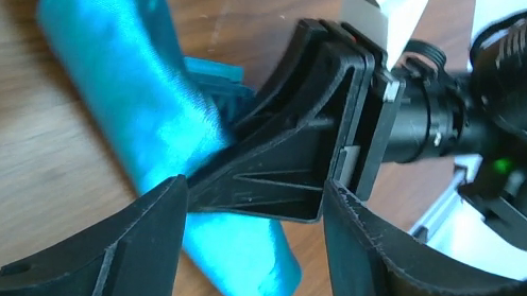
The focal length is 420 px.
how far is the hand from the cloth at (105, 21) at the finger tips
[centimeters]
roughly 9.2 cm
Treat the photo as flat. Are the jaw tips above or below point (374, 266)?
above
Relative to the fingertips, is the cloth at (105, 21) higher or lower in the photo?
higher
